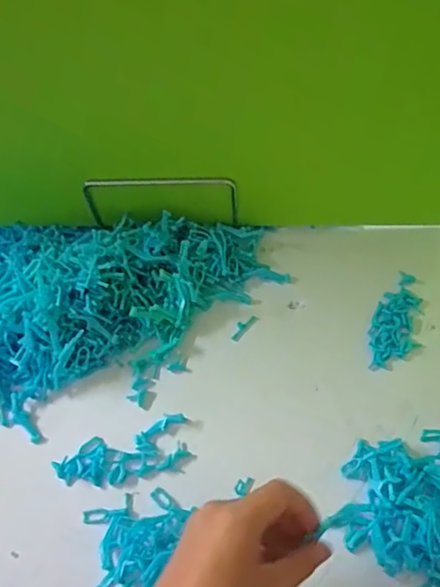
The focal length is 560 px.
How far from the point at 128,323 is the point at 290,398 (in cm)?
17.6

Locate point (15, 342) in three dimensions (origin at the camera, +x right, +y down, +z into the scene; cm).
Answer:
(-19.2, 4.9, 54.4)

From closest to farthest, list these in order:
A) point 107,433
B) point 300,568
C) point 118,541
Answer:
1. point 300,568
2. point 118,541
3. point 107,433

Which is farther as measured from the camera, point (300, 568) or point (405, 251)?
point (405, 251)

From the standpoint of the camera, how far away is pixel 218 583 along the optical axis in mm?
324

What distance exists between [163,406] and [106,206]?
22.2 cm

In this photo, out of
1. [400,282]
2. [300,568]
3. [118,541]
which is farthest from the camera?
[400,282]

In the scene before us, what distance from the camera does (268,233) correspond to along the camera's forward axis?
0.620 meters

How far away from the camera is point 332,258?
23.78 inches

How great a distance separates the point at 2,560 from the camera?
1.551 feet

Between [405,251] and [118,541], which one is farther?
[405,251]

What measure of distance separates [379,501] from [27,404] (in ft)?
1.119

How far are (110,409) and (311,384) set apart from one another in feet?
0.643

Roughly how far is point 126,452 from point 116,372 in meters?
0.081

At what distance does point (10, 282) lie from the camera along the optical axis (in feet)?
1.838

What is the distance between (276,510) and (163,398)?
0.208 meters

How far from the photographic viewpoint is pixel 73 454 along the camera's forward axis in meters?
0.510

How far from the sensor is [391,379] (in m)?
0.530

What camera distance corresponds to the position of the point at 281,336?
564 mm

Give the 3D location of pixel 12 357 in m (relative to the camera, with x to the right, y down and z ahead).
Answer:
(-0.195, 0.064, 0.544)

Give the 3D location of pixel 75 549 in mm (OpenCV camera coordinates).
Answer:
(-125, 222, 469)

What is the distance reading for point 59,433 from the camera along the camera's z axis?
0.523 meters
